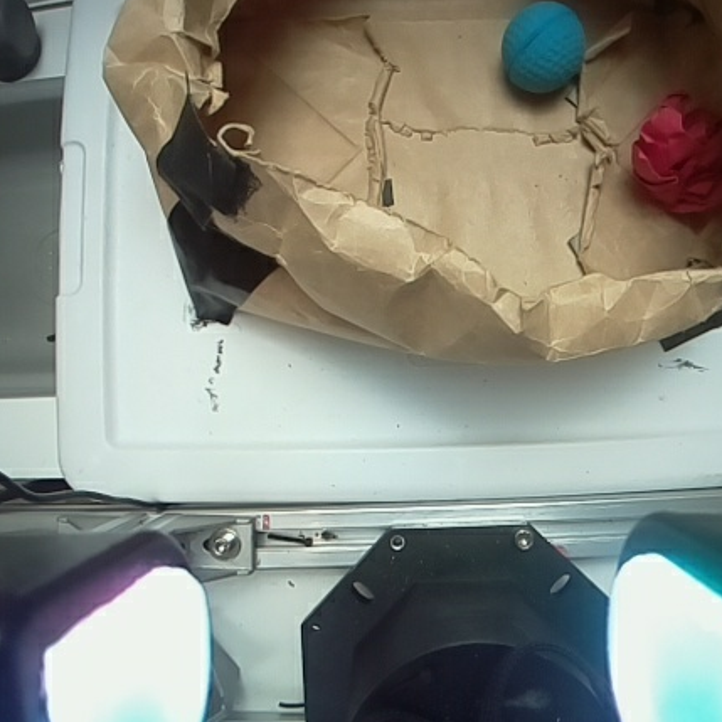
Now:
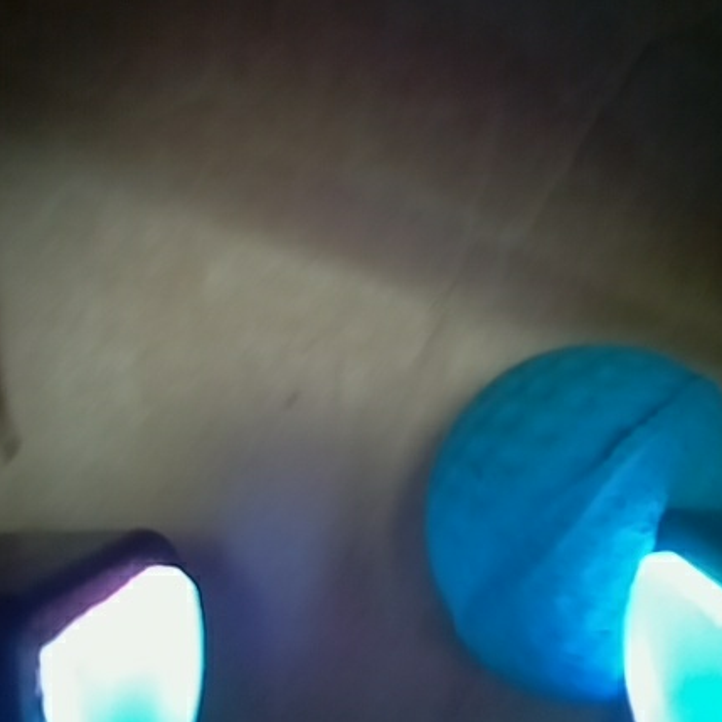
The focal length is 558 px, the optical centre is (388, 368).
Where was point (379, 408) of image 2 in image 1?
[480, 32]
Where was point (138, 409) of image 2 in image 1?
[422, 51]
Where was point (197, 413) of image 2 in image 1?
[436, 47]
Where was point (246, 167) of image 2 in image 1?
out of view
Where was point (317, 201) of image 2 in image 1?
out of view
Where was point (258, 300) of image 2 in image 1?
[440, 16]
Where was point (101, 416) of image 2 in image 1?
[414, 56]
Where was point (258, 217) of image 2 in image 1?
out of view
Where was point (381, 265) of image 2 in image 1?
out of view
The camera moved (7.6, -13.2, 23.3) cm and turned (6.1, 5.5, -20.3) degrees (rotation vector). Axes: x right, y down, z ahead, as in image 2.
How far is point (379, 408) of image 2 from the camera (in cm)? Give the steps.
Same point in image 1: (480, 32)
Lens distortion: too large to triangulate
Estimated depth ≈ 8.0 cm
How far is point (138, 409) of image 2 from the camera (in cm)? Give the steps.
Same point in image 1: (422, 51)
Lens distortion: too large to triangulate
Estimated depth ≈ 7.6 cm
